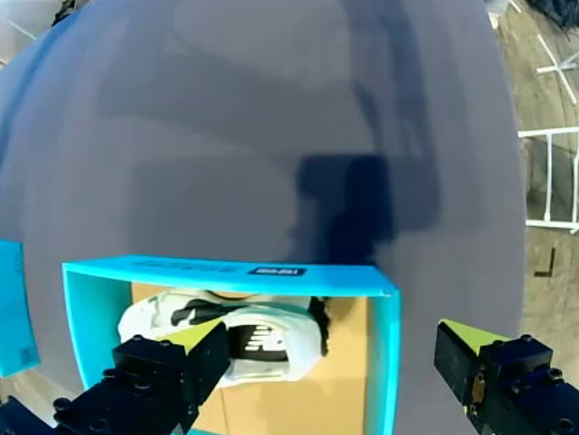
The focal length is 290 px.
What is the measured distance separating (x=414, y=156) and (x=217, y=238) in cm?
28.5

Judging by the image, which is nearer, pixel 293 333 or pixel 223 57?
pixel 293 333

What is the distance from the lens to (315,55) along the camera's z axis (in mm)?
380

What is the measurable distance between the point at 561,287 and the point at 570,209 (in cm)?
40.4

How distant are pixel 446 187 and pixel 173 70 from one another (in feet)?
1.510

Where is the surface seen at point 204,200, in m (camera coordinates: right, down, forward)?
(-0.119, -0.023, 0.392)

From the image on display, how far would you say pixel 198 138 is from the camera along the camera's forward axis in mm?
400

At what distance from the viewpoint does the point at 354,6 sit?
0.376 metres

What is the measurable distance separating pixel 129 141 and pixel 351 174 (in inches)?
14.17

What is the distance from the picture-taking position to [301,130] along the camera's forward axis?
0.376m

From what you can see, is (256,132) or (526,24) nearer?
(256,132)

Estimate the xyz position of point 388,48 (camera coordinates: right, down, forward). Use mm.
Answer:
(139, -253, 364)

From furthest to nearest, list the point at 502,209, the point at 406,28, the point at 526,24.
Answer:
the point at 526,24 > the point at 406,28 > the point at 502,209

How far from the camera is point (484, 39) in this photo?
1.112ft

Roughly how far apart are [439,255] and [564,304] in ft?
4.553

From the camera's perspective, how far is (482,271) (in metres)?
0.328

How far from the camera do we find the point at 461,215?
33.7 cm

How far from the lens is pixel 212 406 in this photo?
14.65 inches

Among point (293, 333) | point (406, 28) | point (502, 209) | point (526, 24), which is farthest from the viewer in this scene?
point (526, 24)

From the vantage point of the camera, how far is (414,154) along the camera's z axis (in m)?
0.351

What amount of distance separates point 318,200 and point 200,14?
1.337ft

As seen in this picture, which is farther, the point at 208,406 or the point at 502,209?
the point at 208,406

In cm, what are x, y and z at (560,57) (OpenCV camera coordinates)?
(158.7, -99.8, 96.4)
